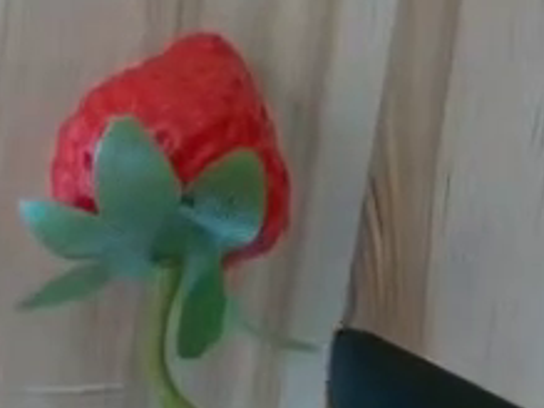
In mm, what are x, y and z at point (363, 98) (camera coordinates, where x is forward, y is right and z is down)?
(132, 13, -16)

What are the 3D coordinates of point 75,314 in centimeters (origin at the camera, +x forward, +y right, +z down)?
(12.0, -3.0, 1.7)

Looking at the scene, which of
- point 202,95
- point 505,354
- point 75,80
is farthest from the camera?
point 505,354

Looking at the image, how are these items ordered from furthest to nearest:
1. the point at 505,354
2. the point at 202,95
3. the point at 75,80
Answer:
the point at 505,354 → the point at 75,80 → the point at 202,95

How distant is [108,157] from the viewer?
92mm

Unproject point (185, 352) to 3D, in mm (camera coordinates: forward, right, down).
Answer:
(112, -12, 21)

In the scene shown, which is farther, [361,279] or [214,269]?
[361,279]

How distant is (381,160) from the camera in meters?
0.134

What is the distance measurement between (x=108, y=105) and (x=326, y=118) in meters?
0.044

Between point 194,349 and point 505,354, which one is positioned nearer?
point 194,349

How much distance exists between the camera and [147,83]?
0.099 metres

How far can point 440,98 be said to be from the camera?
0.136m

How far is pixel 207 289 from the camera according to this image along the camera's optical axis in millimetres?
104

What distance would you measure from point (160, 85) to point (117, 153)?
0.036ft

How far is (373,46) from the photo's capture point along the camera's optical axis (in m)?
0.132

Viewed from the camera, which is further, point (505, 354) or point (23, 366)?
point (505, 354)

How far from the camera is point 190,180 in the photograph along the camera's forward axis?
0.307ft

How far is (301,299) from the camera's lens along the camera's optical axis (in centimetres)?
13.2

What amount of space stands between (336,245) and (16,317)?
52mm

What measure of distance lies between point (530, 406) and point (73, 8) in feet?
0.328

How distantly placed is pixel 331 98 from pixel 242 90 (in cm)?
3.1

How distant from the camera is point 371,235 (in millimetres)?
135

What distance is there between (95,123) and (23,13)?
3.0 centimetres
